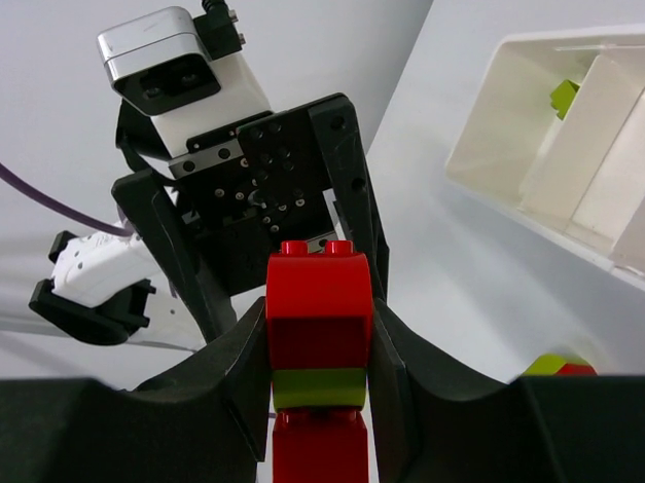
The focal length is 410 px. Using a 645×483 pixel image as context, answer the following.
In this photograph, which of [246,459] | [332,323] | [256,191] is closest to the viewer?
[246,459]

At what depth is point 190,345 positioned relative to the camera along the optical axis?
558 mm

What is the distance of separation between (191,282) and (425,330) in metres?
0.39

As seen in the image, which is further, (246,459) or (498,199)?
(498,199)

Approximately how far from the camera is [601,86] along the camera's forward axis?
309 millimetres

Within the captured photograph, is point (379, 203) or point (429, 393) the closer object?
point (429, 393)

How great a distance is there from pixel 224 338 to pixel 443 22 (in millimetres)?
687

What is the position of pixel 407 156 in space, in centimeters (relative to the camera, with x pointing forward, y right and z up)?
(65.1, 13.8, 13.7)

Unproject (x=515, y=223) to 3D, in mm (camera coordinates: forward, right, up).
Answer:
(424, 205, 19)

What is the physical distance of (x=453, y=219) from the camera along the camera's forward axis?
0.52 m

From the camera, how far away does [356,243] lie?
20.4 centimetres

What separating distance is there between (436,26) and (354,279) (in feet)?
2.19

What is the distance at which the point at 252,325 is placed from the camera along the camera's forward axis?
0.11 m

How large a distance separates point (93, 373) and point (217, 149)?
42.20 inches

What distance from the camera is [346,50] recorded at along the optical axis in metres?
0.77

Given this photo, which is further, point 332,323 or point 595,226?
point 595,226

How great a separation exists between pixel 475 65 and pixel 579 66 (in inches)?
8.53

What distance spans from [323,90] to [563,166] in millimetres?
563

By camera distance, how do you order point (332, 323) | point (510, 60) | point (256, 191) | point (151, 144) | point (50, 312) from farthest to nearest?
point (50, 312) → point (510, 60) → point (151, 144) → point (256, 191) → point (332, 323)

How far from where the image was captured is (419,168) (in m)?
0.61

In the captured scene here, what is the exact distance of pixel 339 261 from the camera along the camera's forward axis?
124 millimetres

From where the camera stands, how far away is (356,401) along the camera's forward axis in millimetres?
128

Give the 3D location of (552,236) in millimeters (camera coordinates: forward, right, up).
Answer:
(276, 159, 3)
